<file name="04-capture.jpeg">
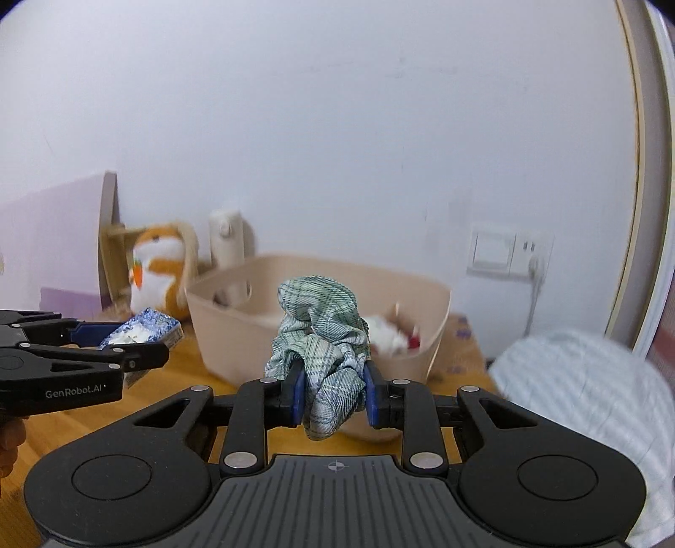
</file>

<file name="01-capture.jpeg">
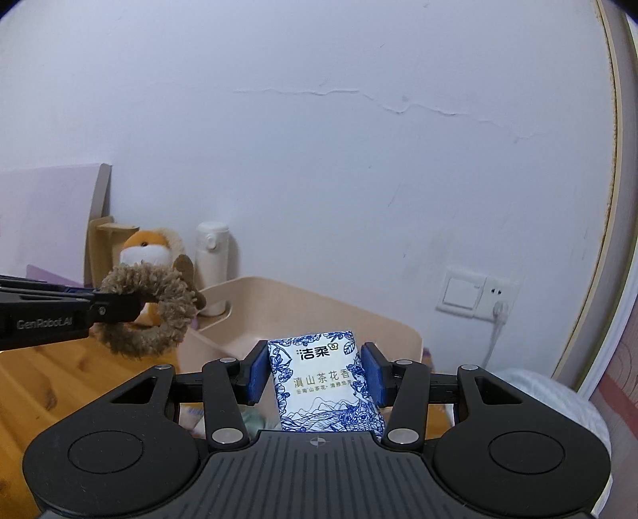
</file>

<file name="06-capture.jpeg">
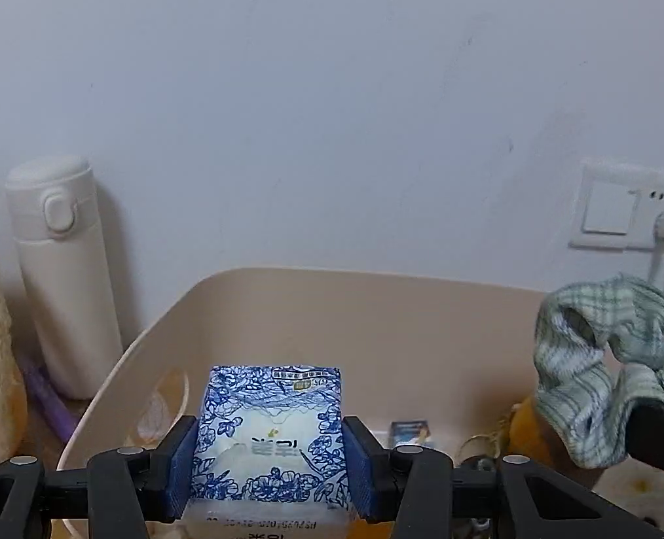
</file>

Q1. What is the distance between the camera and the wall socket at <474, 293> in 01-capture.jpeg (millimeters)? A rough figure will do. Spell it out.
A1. five hundred thirty-two millimetres

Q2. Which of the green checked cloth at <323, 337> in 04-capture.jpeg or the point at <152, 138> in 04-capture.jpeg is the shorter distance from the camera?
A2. the green checked cloth at <323, 337> in 04-capture.jpeg

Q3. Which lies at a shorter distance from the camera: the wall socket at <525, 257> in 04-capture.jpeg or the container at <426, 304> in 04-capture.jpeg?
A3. the container

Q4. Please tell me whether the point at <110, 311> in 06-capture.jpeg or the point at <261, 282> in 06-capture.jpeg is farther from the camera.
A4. the point at <110, 311> in 06-capture.jpeg

